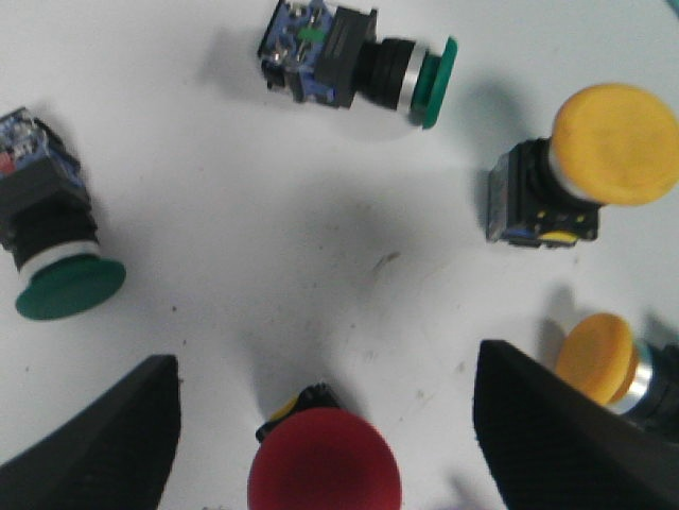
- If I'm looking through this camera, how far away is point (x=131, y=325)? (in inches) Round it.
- 8 inches.
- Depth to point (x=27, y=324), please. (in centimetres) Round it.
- 21 centimetres.
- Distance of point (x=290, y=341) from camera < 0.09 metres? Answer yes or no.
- No.
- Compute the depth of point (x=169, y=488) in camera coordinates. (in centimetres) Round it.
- 20 centimetres.
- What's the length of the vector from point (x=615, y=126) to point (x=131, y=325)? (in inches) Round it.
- 7 inches.
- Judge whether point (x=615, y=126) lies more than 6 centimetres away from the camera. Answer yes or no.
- Yes.
